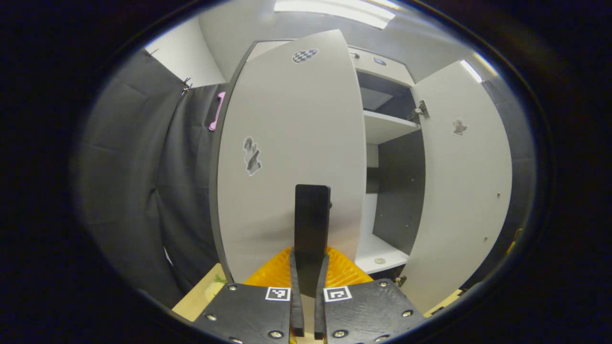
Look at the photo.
**Question:** Calculate the distance from pixel (351, 271) to pixel (224, 136).
1: 6 inches
2: 10 inches
3: 16 inches
4: 25 inches
**Answer:** 1: 6 inches

**Question:** From where this photo was taken, how far away is pixel (206, 90)?
1: 49 inches
2: 13 inches
3: 26 inches
**Answer:** 2: 13 inches

**Question:** In three-dimensional space, how far apart are pixel (206, 108) and pixel (196, 197)?
1: 11 inches
2: 6 inches
**Answer:** 1: 11 inches

**Question:** i need the depth for pixel (201, 271)
1: 24 inches
2: 98 inches
3: 48 inches
4: 12 inches
**Answer:** 4: 12 inches

**Question:** Can you tell how far pixel (206, 108) is from the camera?
1: 13 inches
2: 9 inches
**Answer:** 1: 13 inches

**Question:** From the camera's viewpoint, is pixel (196, 197) closer in than pixel (224, 136)?
1: No
2: Yes
**Answer:** 1: No

**Question:** Of the two, pixel (420, 109) and pixel (351, 271), which one is farther back?
1: pixel (420, 109)
2: pixel (351, 271)
**Answer:** 1: pixel (420, 109)

**Question:** Estimate how far pixel (420, 109) lies from pixel (206, 90) in the physical scene.
1: 21 inches
2: 41 inches
3: 6 inches
4: 11 inches
**Answer:** 1: 21 inches

